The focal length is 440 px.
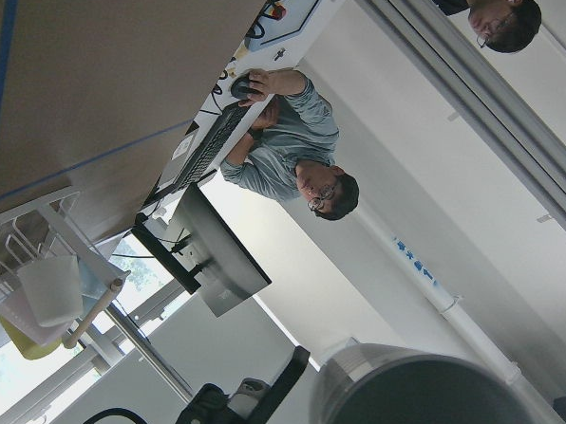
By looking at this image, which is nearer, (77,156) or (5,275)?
(77,156)

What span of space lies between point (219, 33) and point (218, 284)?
79.1cm

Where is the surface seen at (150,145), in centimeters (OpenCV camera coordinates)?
(-23.6, -11.9, 79.0)

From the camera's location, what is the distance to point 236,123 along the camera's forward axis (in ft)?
4.683

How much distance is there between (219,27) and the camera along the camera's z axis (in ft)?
2.040

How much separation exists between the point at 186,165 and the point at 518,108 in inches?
42.83

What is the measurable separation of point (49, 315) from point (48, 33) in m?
0.364

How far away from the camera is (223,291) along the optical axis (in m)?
1.275

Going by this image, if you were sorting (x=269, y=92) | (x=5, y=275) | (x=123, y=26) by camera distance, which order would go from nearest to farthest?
(x=123, y=26) → (x=5, y=275) → (x=269, y=92)

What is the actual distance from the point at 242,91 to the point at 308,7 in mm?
277

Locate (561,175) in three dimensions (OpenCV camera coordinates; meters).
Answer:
(0.340, -0.045, 0.537)

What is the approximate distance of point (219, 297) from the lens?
1.328 meters

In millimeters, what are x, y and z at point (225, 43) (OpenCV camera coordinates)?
(-87, -257, 676)

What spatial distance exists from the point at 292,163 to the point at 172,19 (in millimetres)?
1132

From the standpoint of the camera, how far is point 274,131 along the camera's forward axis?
5.349 ft

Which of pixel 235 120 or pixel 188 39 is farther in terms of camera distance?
pixel 235 120

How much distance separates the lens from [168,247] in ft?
4.528

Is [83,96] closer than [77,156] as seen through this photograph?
Yes

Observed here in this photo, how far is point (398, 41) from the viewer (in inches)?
22.18

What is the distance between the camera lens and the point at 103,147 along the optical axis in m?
0.659

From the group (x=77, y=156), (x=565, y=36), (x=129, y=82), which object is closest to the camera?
(x=129, y=82)

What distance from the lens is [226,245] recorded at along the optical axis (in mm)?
1110

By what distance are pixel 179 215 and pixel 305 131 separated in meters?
0.595
